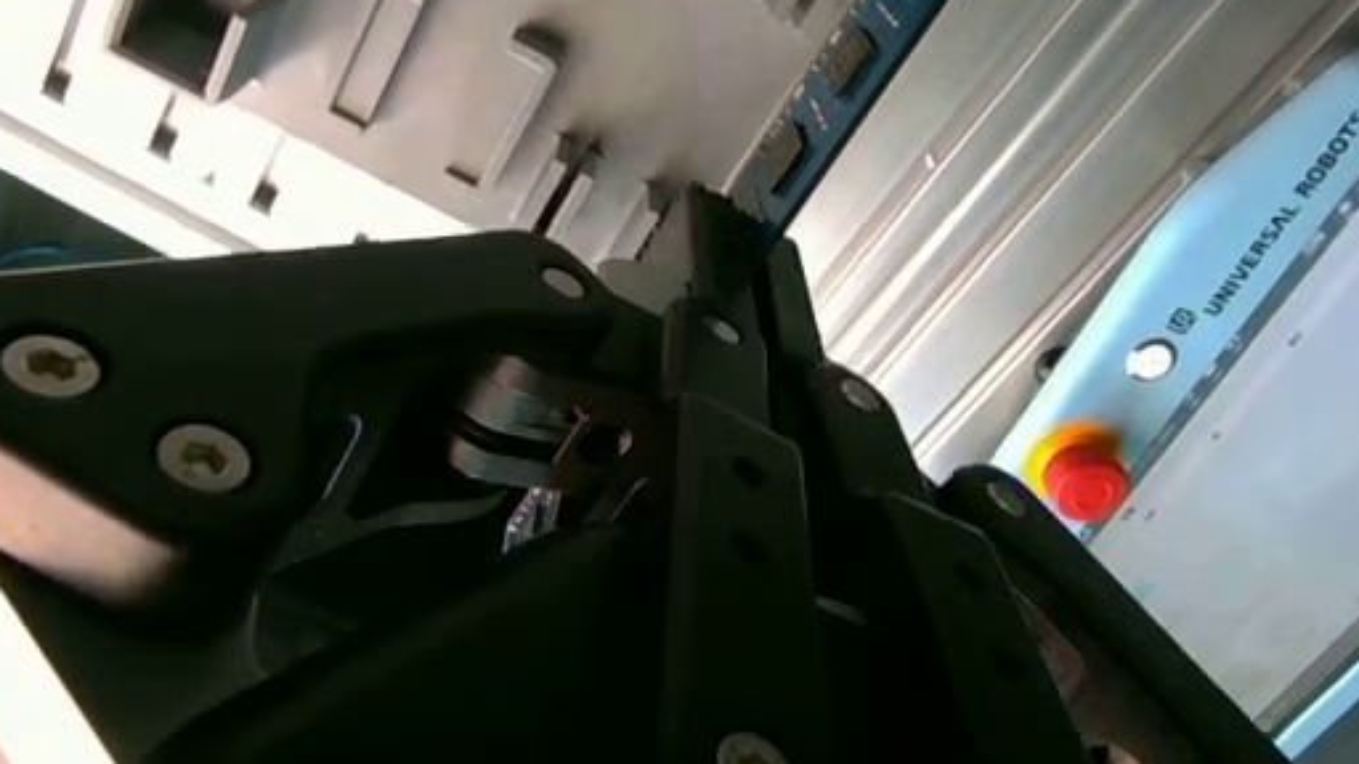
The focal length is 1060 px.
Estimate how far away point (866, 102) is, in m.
0.145
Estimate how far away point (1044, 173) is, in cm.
38.2
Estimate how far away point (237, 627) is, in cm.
7.5
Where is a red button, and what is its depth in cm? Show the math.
Pixel: (1089, 484)
Endpoints: (1074, 446), (1103, 517)
Size in the image = √((1103 - 1074)² + (517 - 446)²) = 77 px
True size ≈ 2.9 cm
Distance = focal length · true size / size in the image = 1060 · 2.9 / 77 = 39.9 cm
